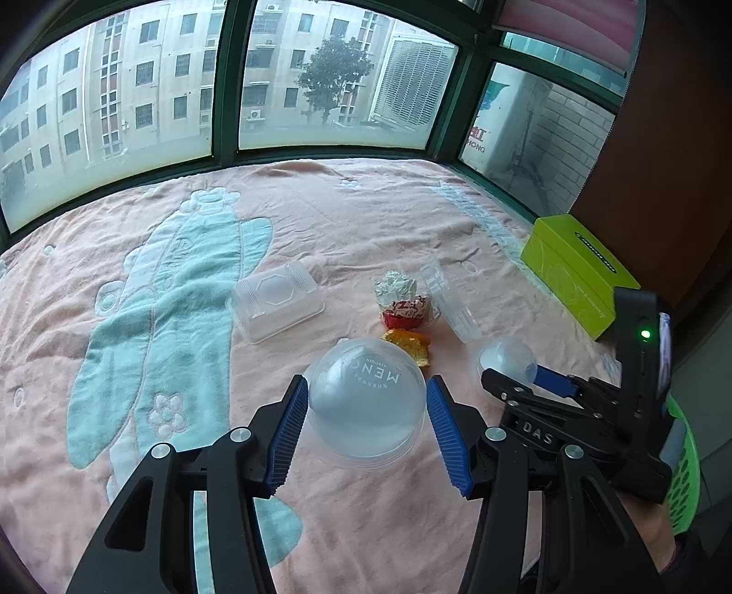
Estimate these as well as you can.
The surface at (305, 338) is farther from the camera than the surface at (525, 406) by 99 millimeters.
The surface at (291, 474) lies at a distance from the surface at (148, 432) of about 119 millimeters.
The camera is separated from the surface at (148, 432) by 154 millimeters.
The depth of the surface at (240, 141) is 478 millimeters.
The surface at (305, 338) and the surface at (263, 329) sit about 40 millimeters from each other.
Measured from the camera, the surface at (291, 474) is 168 millimeters away.
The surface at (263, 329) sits 242 millimeters from the camera.
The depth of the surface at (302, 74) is 426 millimeters.
